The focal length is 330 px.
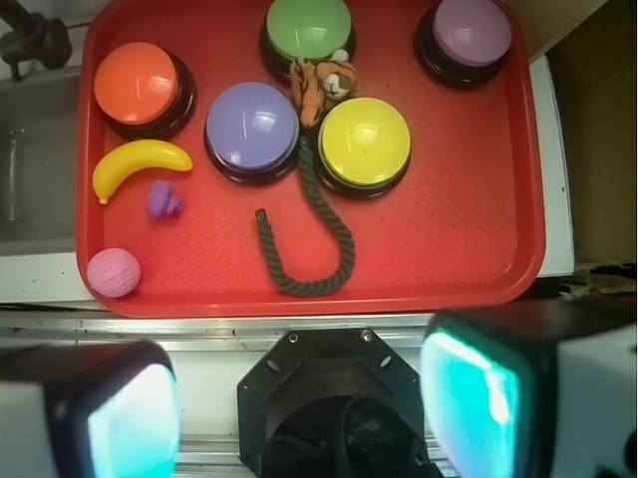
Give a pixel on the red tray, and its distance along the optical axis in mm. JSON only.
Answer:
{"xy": [498, 249], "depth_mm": 291}

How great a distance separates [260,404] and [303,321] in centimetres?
7.5

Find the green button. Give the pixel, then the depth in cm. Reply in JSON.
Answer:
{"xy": [308, 28], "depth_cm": 25.7}

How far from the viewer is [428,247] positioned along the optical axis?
29.1 cm

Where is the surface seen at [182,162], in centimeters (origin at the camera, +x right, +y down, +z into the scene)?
(-10.1, -6.8, 27.5)

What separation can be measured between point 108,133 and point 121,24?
0.111 meters

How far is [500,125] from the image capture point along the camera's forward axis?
0.296 metres

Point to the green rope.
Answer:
(346, 249)

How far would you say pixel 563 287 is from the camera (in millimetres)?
298

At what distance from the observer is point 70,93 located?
29.2 centimetres

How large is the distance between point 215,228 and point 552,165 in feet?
1.064

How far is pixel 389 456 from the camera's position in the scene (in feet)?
0.635

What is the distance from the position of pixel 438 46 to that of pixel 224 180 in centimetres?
21.9

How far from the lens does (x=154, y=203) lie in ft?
0.869

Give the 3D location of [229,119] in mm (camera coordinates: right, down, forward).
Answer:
(-57, -98, 256)

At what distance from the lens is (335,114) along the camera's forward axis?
0.259 metres

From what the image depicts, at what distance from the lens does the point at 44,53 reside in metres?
0.275
